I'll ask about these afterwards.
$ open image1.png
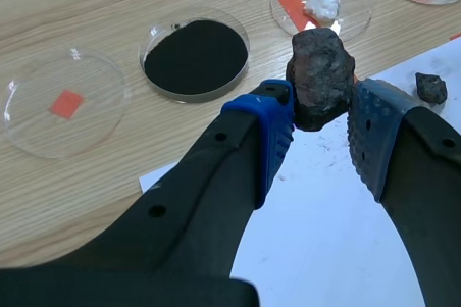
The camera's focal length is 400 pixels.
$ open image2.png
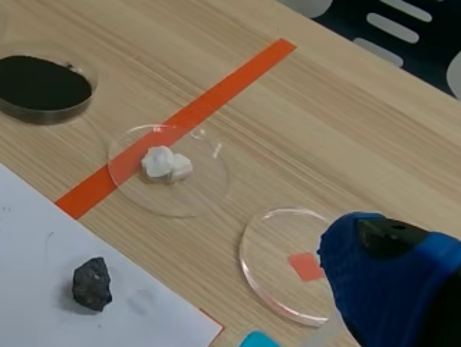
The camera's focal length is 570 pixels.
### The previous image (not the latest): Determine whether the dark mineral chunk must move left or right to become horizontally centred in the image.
left

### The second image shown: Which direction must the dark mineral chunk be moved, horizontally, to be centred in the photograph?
right

